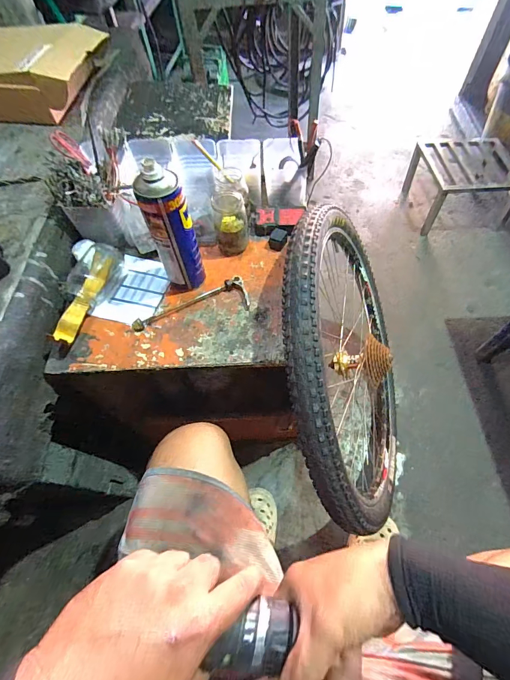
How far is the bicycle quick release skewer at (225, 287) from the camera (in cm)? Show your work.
Endpoints: (131, 324), (249, 300)
Physical size ≈ 20.7 cm
Size in pixels = √((249 − 131)² + (324 − 300)²) = 120 px
Focal length ≈ 350 px
Distance from the camera = focal length × physical size / size in pixels = 350 × 20.7 / 120 = 60.4 cm
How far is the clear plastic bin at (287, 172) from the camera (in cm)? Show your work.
Endpoints: (283, 137), (286, 207)
Physical size ≈ 14.4 cm
Size in pixels = √((286 − 283)² + (207 − 137)²) = 70 px
Distance from the camera = focal length × physical size / size in pixels = 350 × 14.4 / 70 = 72.0 cm
